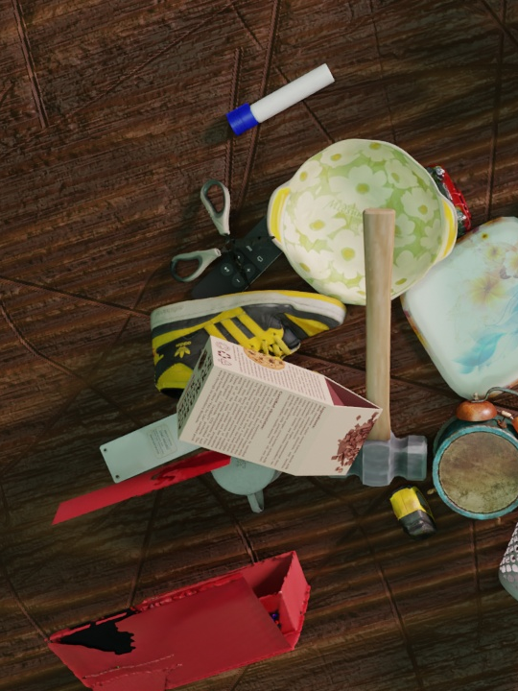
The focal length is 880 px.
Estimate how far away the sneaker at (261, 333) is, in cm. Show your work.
Opposite edges: (154, 374), (343, 304)
Actual size parallel to the image plane: about 23.2 cm
Size in pixels = sqrt((343 - 154)^2 + (374 - 304)^2) = 202 px
Depth = focal length * actual size / size in pixels = 880 * 23.2 / 202 = 101.1 cm
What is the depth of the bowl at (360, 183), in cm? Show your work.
Opposite edges: (298, 275), (425, 166)
Actual size parallel to the image plane: about 19.6 cm
Size in pixels = sqrt((425 - 298)^2 + (275 - 166)^2) = 167 px
Depth = focal length * actual size / size in pixels = 880 * 19.6 / 167 = 103.3 cm
